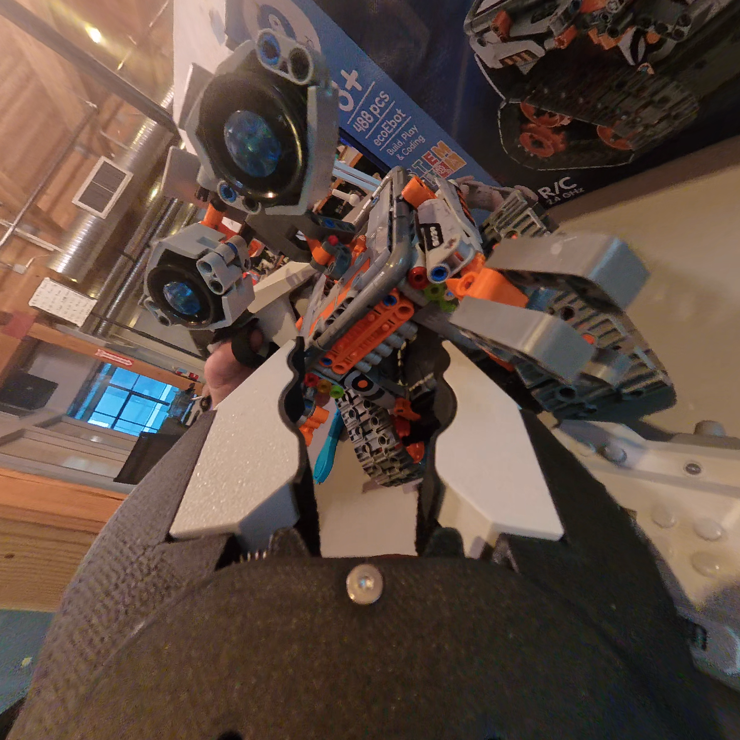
- what is distance of the spot at pixel (406, 329) to the camera
Give it in feet.
= 0.4
- Estimate the distance that separates the spot at pixel (17, 157) and the spot at pixel (406, 329). Give it in feet.
= 17.9
- Am I right that the spot at pixel (475, 483) is closer to the camera than the spot at pixel (171, 120), or not? True or false?
= true
- Check whether the spot at pixel (55, 195) lies at a greater depth than the spot at pixel (17, 157). True or false?
= true
